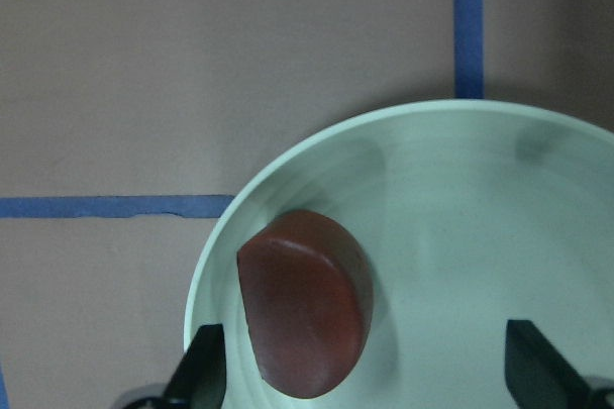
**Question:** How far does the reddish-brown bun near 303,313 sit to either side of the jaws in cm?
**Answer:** 2.0 centimetres to the left

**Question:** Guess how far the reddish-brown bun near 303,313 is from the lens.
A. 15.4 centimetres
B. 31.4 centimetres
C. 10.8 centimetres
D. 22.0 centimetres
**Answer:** A.

